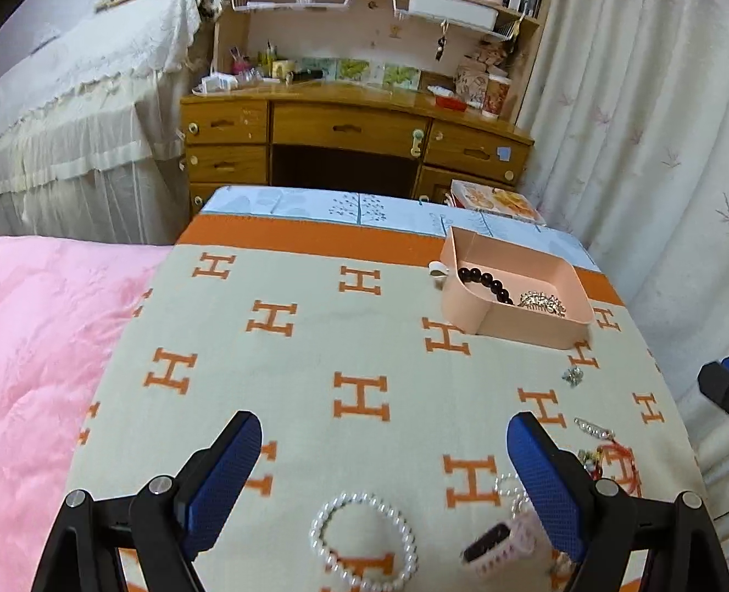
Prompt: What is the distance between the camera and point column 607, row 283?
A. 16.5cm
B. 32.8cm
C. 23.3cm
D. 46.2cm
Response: D

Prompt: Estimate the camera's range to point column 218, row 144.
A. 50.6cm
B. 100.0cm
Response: B

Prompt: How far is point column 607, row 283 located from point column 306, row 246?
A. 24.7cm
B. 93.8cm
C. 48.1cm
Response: C

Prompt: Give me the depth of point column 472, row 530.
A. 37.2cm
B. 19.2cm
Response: B

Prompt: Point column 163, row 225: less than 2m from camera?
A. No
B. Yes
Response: B

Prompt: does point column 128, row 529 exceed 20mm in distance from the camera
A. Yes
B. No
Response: A

